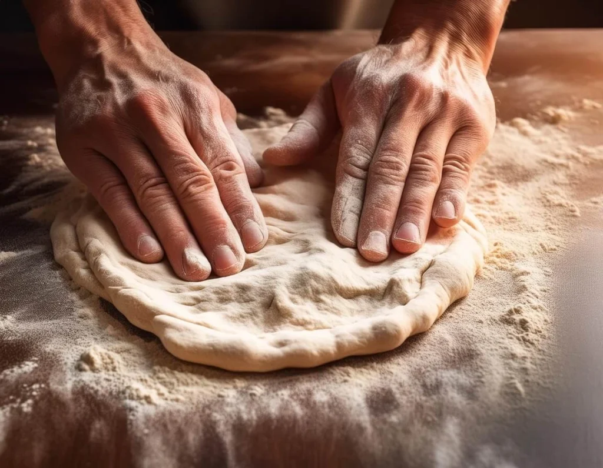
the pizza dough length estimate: 11.2 in.
